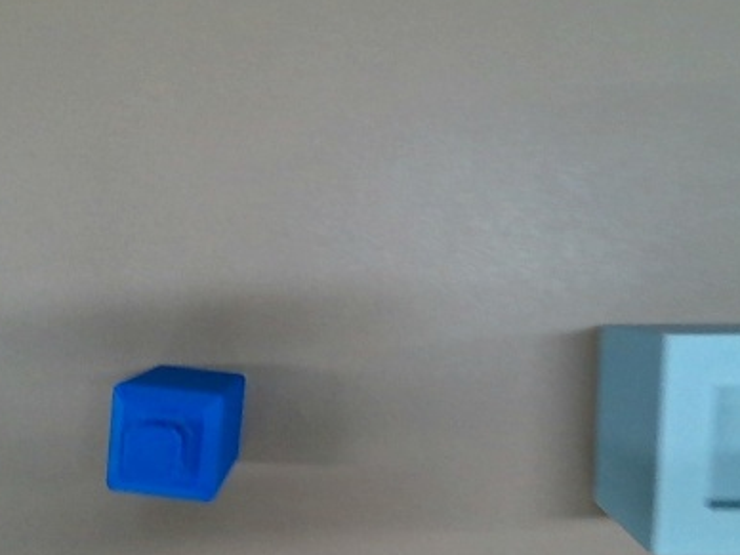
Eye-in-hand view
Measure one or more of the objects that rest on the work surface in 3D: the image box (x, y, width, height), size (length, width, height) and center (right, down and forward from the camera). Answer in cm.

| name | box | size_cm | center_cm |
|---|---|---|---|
| blue cube | [107, 366, 137, 136] | [4.9, 4.8, 7.5] | [-8.3, 6.6, 32.6] |

